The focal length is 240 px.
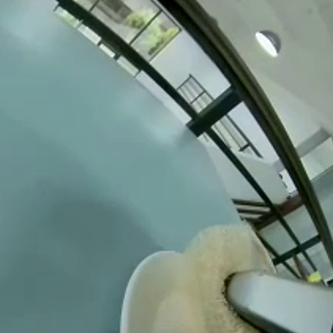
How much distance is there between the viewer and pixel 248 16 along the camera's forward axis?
225.07 inches

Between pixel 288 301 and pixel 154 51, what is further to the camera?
pixel 154 51

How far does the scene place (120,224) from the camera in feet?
0.589

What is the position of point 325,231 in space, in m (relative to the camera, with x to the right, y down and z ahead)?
(1.170, 0.413, 1.580)

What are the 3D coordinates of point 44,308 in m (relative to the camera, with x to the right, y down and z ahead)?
(-0.056, 0.065, 0.088)

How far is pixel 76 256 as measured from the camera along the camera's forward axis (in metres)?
0.125

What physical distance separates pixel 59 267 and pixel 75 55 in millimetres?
381

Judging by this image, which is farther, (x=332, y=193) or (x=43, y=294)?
(x=332, y=193)

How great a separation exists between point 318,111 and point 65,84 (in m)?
4.859

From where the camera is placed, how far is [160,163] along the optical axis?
348 millimetres

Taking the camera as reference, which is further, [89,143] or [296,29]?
[296,29]

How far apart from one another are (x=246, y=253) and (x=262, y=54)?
621.0cm

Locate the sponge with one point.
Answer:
(217,297)

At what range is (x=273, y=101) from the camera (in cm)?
488.7

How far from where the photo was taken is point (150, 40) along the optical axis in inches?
246.46

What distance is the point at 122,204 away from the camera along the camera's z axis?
202 millimetres

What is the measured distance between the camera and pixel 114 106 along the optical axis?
359 mm

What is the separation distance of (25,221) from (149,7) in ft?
23.166
